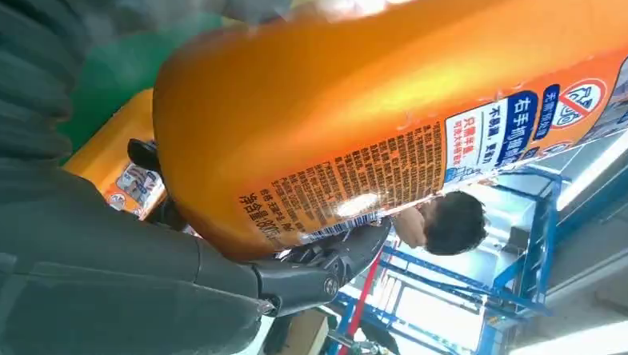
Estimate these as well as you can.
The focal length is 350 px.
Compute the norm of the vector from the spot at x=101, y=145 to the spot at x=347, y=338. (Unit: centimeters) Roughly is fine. 233 centimeters
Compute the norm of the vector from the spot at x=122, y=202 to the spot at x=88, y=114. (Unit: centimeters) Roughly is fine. 9 centimeters
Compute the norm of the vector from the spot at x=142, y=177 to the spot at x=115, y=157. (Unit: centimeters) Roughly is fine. 3 centimeters
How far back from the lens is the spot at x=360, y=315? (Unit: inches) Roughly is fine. 94 inches
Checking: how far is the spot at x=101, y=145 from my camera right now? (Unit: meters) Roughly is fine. 0.29 meters
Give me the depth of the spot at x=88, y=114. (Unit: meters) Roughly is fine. 0.31 meters
